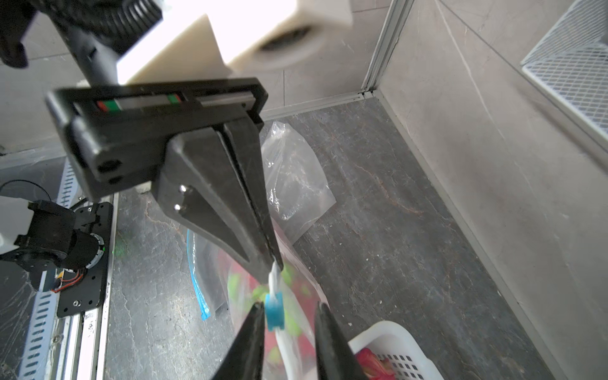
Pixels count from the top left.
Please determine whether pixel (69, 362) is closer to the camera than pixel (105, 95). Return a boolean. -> False
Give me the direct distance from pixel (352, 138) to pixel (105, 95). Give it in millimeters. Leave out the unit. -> 531
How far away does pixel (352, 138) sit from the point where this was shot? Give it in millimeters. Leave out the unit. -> 554
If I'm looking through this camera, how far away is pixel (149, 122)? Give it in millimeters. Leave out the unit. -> 85
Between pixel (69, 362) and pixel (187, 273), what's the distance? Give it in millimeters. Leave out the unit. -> 208
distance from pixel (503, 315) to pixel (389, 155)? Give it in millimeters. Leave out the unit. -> 355
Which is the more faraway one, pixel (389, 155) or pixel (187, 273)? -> pixel (389, 155)
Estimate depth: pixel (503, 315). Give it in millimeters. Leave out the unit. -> 384
